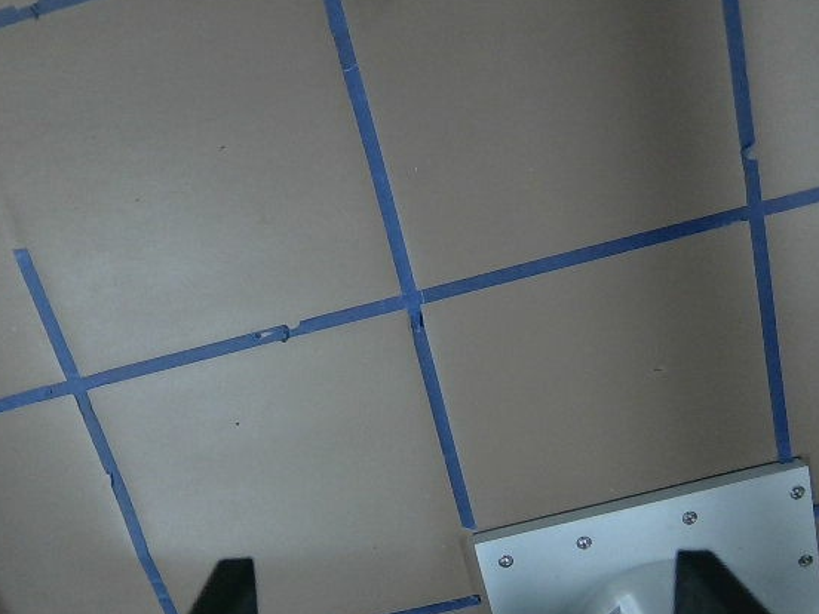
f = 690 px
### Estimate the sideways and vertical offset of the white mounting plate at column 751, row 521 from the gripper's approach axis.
24.2 centimeters to the right, 13.0 centimeters down

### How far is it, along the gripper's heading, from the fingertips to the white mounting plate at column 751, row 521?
about 34.3 centimeters

